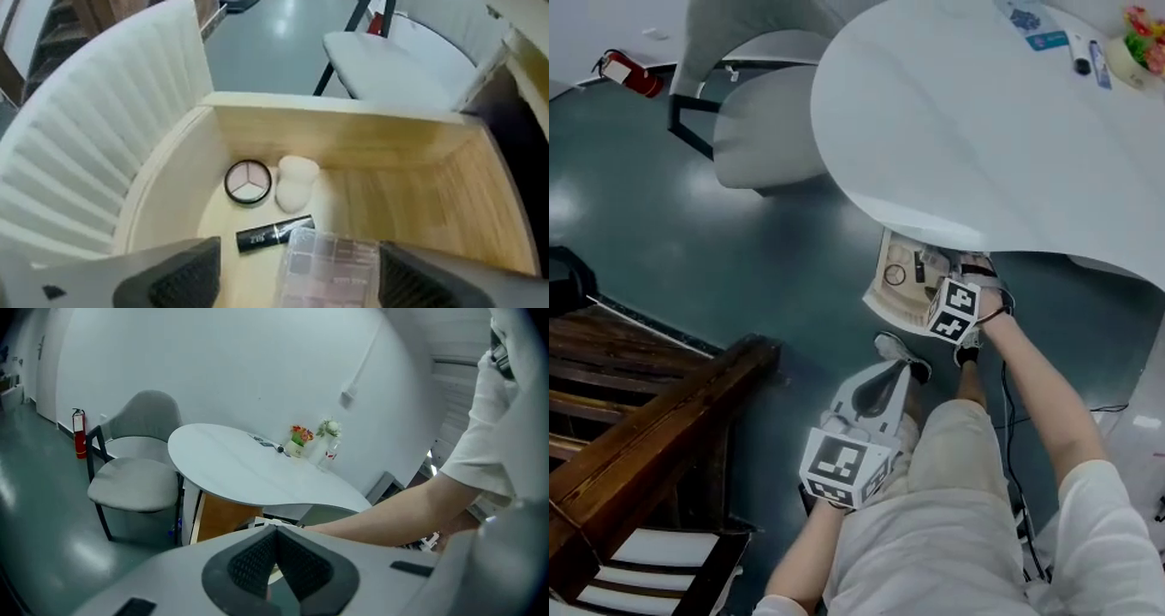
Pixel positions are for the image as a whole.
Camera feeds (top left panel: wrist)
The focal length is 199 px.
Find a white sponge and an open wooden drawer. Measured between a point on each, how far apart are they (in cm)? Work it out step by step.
White sponge: at (296, 181), depth: about 19.1 cm
Open wooden drawer: at (335, 124), depth: about 16.8 cm
Offset in the image plane: about 6.2 cm
Depth offset = 19.1 - 16.8 = 2.3 cm
Distance = sqrt(offset in the image plane^2 + depth offset^2) = sqrt(6.2^2 + 2.3^2) = 6.6 cm
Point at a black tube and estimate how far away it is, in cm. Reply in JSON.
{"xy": [275, 234], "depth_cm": 18.2}
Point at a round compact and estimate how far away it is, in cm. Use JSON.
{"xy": [249, 181], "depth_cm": 20.6}
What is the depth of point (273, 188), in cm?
21.3
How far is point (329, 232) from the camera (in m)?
0.199
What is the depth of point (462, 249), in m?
0.177
